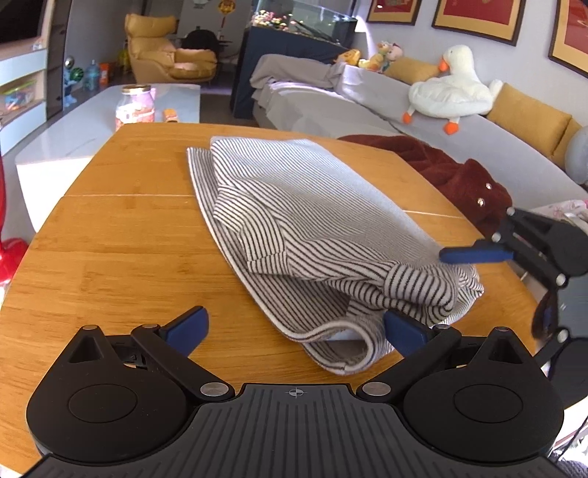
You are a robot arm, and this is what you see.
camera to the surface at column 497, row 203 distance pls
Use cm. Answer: Depth: 51.6 cm.
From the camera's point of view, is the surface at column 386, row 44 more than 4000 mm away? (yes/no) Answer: No
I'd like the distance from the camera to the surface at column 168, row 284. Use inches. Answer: Somewhere near 7.1 in.
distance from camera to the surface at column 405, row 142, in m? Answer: It's roughly 0.723 m from the lens.
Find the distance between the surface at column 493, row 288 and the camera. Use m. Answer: That's 0.277 m.
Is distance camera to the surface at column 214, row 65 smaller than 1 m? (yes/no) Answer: No
